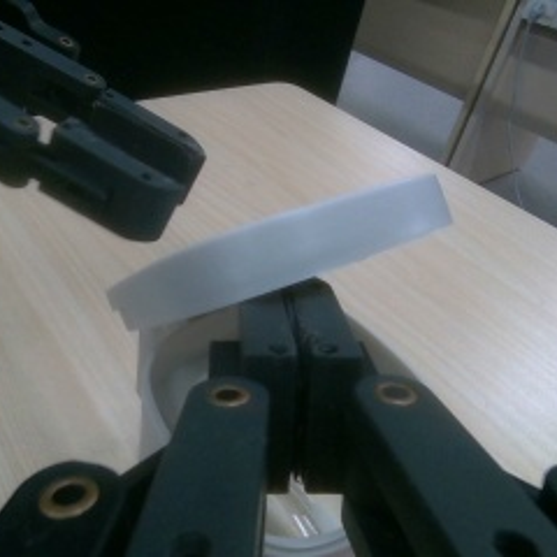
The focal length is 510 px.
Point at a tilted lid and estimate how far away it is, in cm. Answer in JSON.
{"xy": [281, 249], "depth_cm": 9.2}
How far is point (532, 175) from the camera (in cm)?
205.9
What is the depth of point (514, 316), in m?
0.336
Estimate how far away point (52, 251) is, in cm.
32.8
